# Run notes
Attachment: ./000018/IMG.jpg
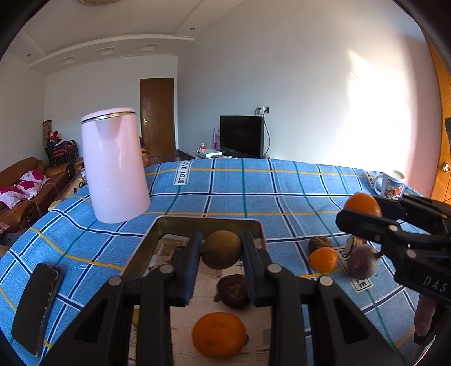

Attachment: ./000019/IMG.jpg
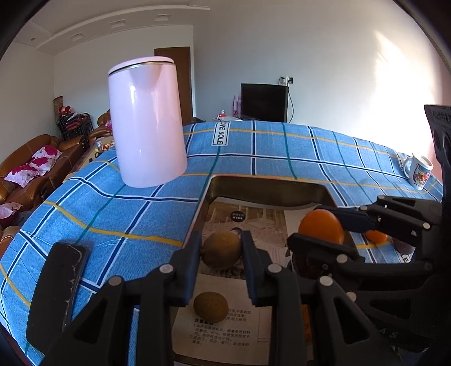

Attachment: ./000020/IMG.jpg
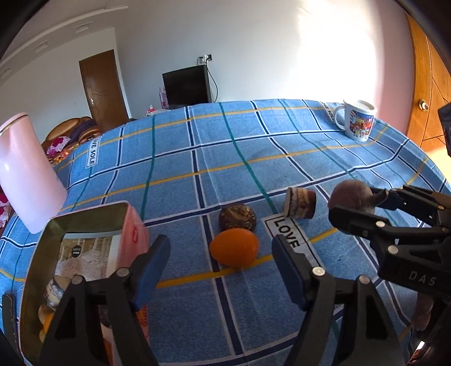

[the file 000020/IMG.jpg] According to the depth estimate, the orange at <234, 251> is 13.1 centimetres from the camera.
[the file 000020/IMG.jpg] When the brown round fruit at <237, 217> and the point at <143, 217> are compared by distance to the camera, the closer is the brown round fruit at <237, 217>.
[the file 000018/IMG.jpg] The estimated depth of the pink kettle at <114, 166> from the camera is 26.5 centimetres.
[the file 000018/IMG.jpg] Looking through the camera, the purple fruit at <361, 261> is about 15.3 centimetres away.
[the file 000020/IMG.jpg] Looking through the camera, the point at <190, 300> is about 12.1 centimetres away.
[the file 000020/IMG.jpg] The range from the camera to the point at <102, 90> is 276.0 centimetres.
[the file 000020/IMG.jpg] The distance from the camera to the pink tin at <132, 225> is 14.1 centimetres.
